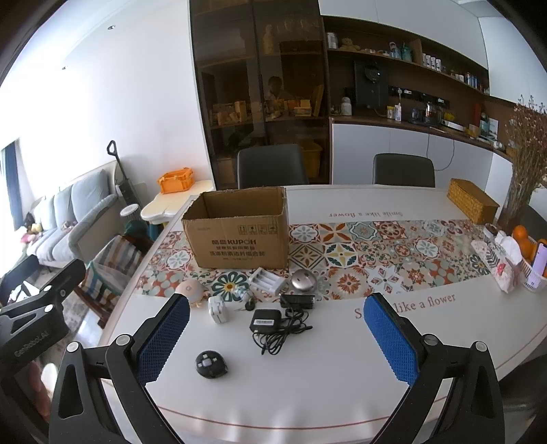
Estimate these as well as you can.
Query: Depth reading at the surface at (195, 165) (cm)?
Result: 173.0
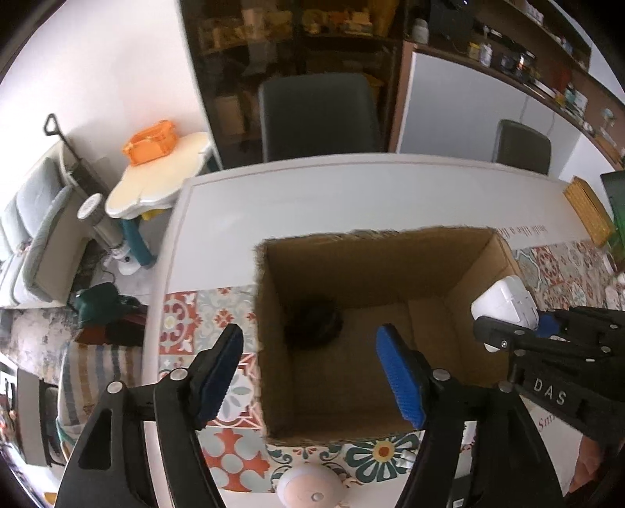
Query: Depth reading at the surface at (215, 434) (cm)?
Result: 22.6
